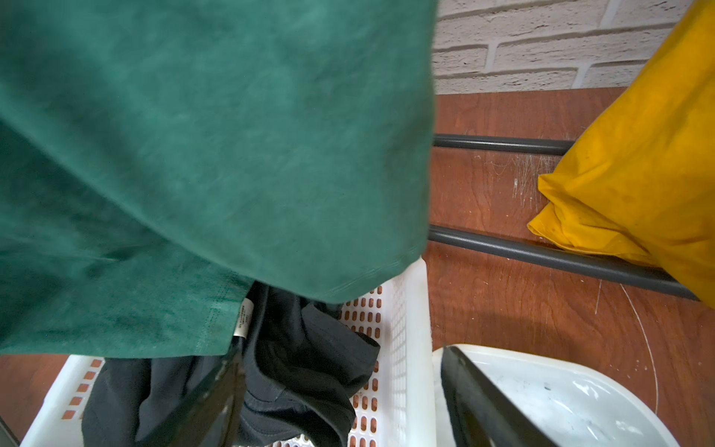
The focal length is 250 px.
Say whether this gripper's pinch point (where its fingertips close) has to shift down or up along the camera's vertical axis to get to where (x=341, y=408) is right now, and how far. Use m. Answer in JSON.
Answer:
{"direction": "down", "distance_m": 0.094}

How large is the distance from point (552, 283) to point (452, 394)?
26.0cm

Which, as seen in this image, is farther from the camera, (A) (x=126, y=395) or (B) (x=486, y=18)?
(B) (x=486, y=18)

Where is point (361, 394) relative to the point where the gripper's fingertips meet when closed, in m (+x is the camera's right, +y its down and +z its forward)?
(0.016, 0.115, 0.159)

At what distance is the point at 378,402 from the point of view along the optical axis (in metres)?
0.247

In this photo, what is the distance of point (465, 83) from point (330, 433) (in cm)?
53.9

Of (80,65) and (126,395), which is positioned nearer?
(80,65)

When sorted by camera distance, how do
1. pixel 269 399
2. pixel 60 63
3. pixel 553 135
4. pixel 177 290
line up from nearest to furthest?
1. pixel 60 63
2. pixel 177 290
3. pixel 269 399
4. pixel 553 135

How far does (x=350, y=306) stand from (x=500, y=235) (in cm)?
20.6

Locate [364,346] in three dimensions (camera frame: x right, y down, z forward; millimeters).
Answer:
(19, 114, 241)

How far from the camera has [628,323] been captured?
24.2 centimetres

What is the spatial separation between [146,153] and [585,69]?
596 mm

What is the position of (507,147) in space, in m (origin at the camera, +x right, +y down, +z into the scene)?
(0.234, -0.096, 0.361)

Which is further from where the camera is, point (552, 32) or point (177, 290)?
point (552, 32)

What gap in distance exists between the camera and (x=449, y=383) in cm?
9.6

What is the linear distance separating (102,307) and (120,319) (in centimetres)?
1.1

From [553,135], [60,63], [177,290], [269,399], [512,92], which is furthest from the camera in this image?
[512,92]

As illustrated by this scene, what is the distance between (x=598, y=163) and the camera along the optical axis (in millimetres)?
242

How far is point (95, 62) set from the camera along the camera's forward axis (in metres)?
0.066

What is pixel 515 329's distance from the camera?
0.858ft

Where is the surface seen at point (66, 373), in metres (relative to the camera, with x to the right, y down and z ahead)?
(-0.279, 0.144, 0.251)

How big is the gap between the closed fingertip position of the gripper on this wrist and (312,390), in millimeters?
142

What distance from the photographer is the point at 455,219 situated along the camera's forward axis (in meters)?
0.342

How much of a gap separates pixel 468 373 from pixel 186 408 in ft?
0.271

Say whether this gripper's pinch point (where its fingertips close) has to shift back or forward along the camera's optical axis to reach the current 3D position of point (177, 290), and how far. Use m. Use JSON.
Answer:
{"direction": "forward", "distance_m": 0.072}

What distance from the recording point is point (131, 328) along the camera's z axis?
0.524 feet

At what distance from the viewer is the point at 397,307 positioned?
241mm
